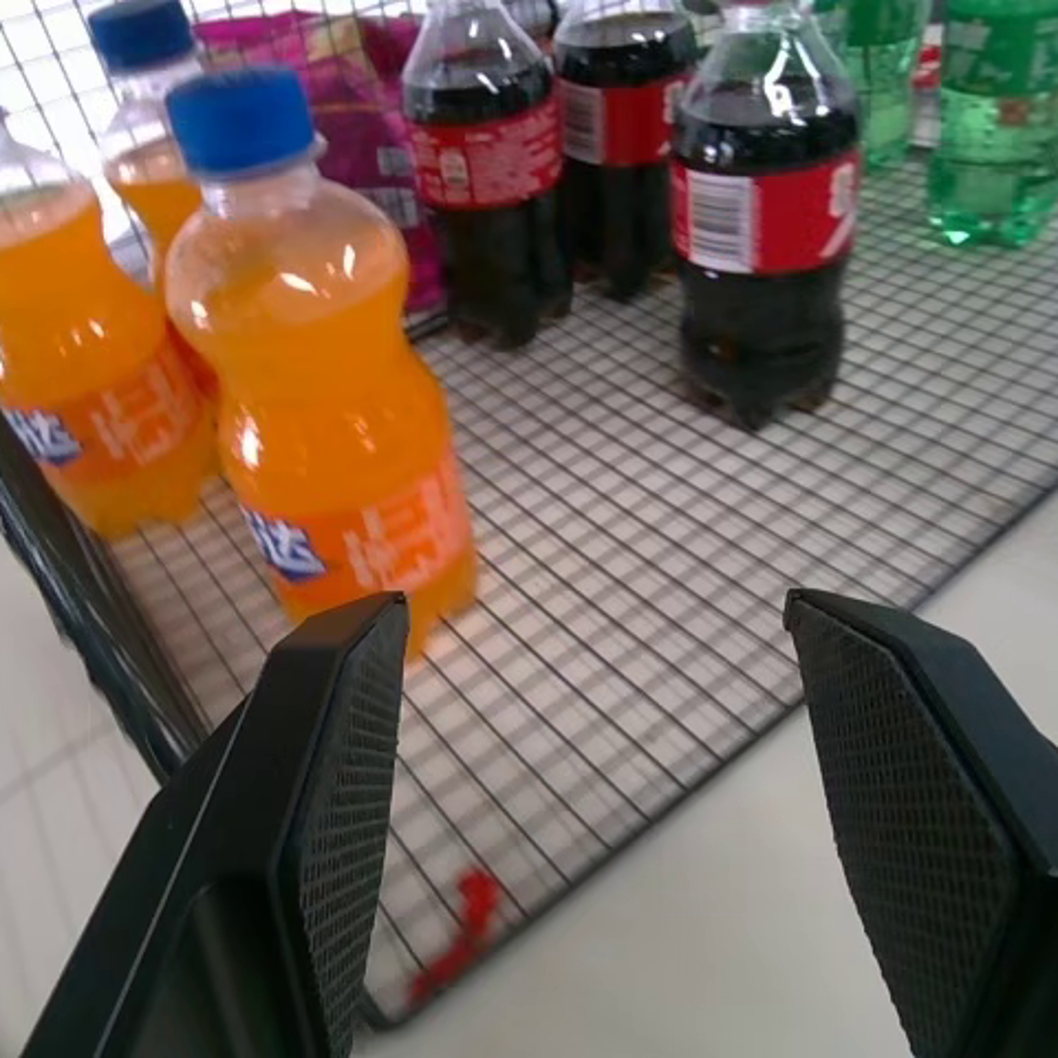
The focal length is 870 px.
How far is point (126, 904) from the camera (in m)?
0.061
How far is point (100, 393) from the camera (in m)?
0.287
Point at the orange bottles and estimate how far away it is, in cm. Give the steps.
Location: (307, 417)
Endpoints: (219, 395), (403, 333)
Apparent size = √((403 − 219)² + (395 − 333)²) = 194 px
Real size ≈ 4.8 cm
Distance = focal length × real size / apparent size = 870 × 4.8 / 194 = 21.5 cm
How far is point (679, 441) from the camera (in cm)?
32.4
